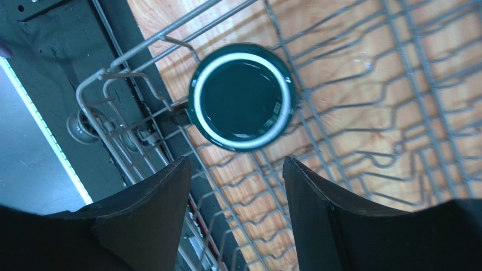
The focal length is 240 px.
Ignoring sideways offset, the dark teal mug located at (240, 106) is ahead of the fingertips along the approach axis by 4.8 cm.
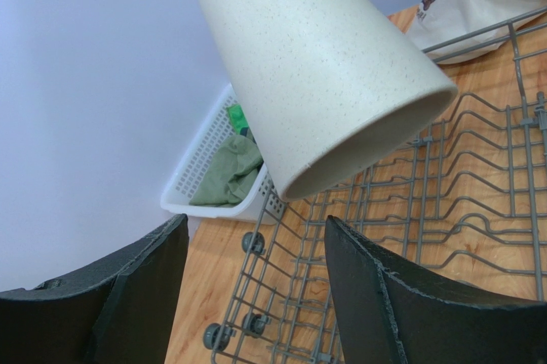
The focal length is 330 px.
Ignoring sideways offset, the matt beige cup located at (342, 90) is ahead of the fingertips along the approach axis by 2.2 cm.
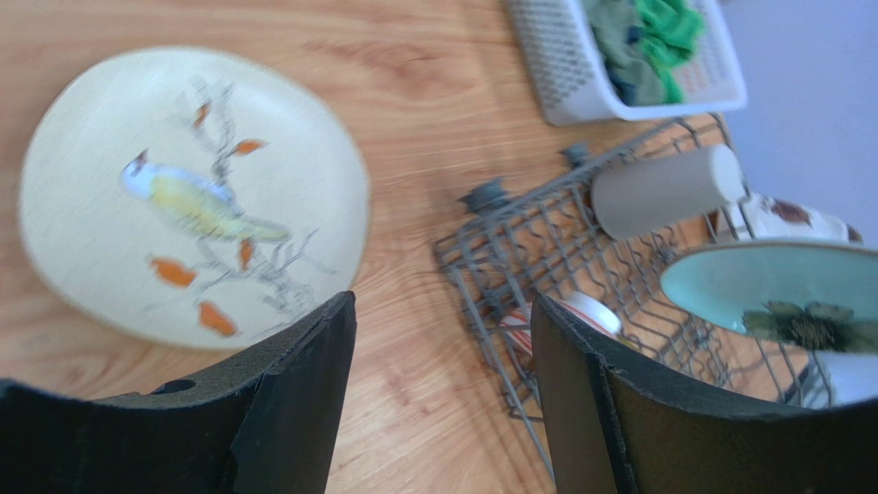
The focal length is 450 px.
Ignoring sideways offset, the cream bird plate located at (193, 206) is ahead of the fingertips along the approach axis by 12.5 cm.
